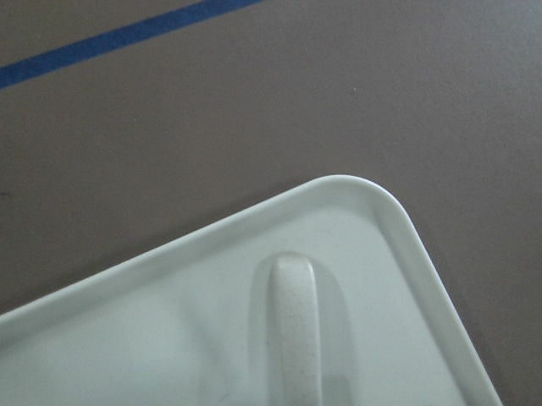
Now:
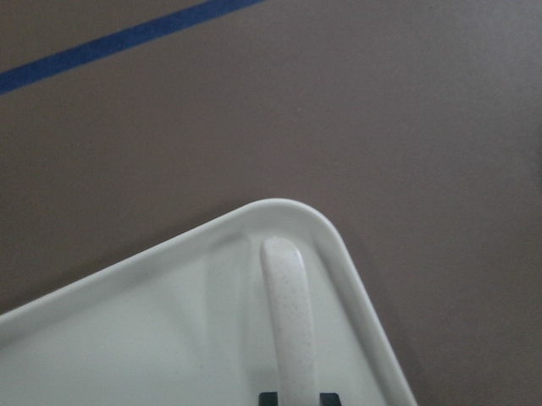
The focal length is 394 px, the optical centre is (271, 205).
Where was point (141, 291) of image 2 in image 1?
[201, 271]
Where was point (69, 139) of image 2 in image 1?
[124, 116]
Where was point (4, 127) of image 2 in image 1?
[59, 103]
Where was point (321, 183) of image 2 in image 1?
[379, 163]
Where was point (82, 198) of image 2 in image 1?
[139, 175]
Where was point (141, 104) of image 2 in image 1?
[197, 82]
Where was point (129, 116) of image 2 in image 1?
[185, 93]
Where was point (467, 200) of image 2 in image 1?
[525, 183]
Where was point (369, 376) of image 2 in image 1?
[438, 362]
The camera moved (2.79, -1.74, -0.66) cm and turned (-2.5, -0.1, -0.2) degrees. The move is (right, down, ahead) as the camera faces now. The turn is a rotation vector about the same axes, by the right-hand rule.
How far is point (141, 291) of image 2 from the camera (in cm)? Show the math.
Same point in image 1: (201, 271)
Lens distortion: small
Corrected for the turn = (201, 271) rotated by (2.5, 0.1, 0.2) degrees = (202, 253)
Shift in x = 202 - 141 = 61 px
Pixels from centre = 202 - 271 = -69 px
Depth = (focal length · move right - pixels from centre · move ahead) / shift = (394 · 2.79 - (-69) · (-0.66)) / 61 = (1099.26 - 45.54) / 61 = 1053.72 / 61 = 17.3 cm
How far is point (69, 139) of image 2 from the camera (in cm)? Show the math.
Same point in image 1: (124, 116)
Lens distortion: small
Corrected for the turn = (124, 116) rotated by (2.5, 0.1, 0.2) degrees = (124, 97)
Shift in x = 124 - 69 = 55 px
Pixels from centre = 124 - 271 = -147 px
Depth = (focal length · move right - pixels from centre · move ahead) / shift = (394 · 2.79 - (-147) · (-0.66)) / 55 = (1099.26 - 97.02) / 55 = 1002.24 / 55 = 18.2 cm
